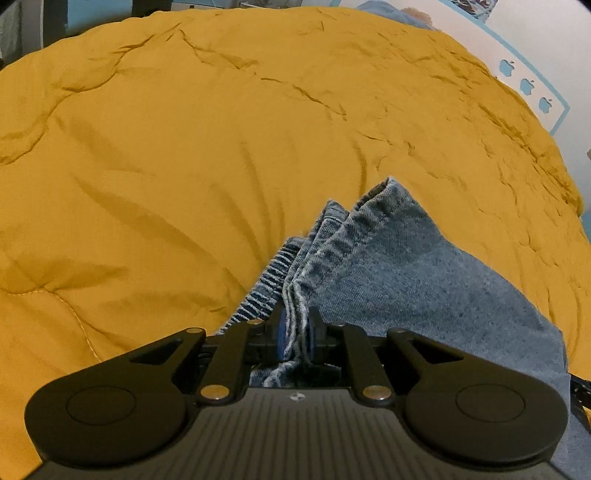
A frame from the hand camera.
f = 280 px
Question: Give the pixel coordinates of the bed.
Answer: (x=166, y=147)

Question: Give the depth of the surface at (x=518, y=191) relative to the camera. Use mm.
Answer: 504 millimetres.

